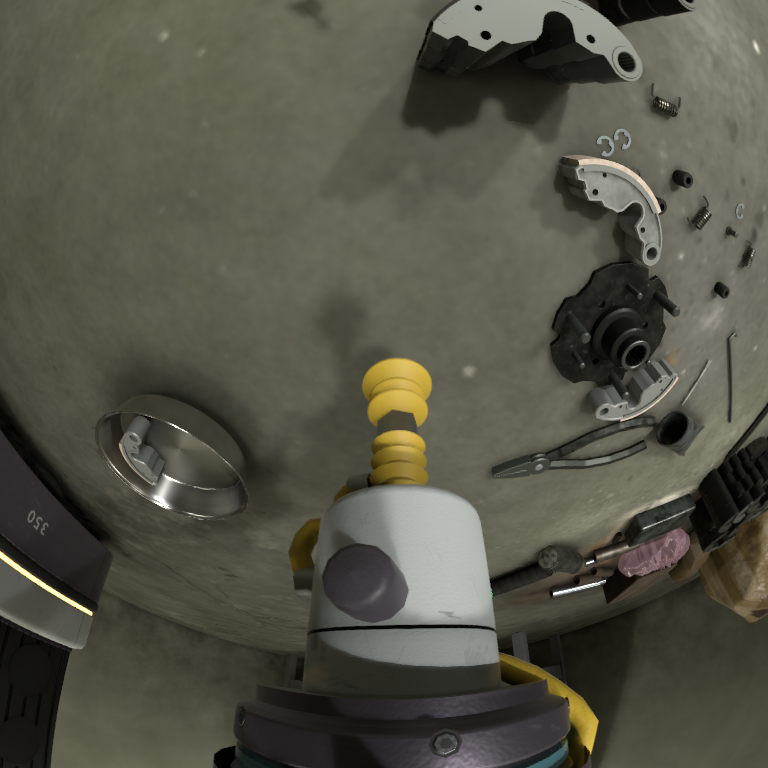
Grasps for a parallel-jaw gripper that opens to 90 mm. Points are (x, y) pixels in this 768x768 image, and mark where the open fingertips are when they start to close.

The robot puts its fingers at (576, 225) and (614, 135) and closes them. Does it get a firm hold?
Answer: Yes

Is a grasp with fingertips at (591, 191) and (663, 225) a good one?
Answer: No

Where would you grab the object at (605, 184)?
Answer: [[593, 227], [641, 165]]

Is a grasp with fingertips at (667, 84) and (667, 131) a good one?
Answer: Yes

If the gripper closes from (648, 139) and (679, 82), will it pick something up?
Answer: Yes

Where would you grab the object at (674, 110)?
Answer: [[647, 122], [669, 85]]

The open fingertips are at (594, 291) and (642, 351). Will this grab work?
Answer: Yes

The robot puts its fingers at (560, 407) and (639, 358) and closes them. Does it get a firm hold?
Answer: Yes

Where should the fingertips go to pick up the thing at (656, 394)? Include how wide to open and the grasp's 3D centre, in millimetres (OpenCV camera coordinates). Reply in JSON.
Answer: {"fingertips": [[580, 410], [628, 374]], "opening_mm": 48, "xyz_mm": [170, 7, 232]}

